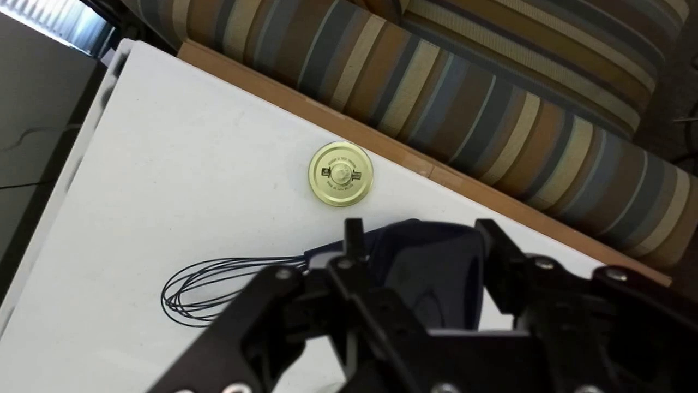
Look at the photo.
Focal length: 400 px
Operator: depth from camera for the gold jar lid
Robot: 410 mm
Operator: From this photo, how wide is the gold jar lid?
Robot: 65 mm
